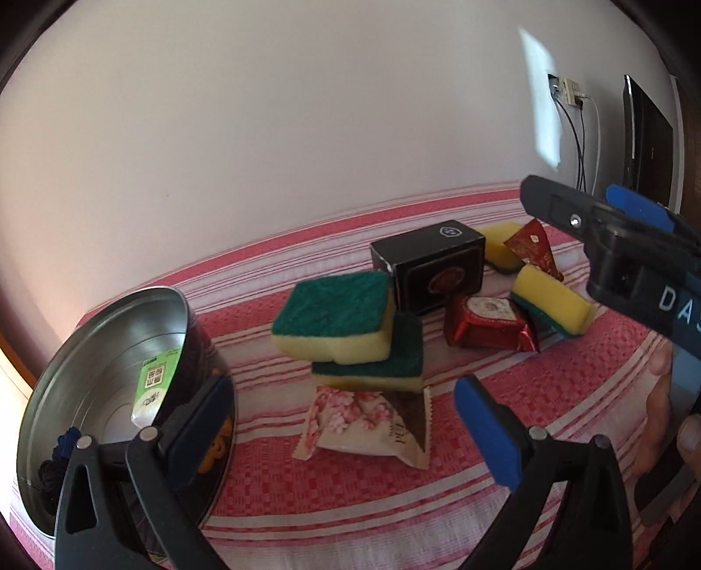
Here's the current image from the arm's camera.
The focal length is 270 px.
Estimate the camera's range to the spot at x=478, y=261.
19.0 cm
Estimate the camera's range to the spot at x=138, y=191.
33.2 cm
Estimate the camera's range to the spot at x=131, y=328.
23.1 cm
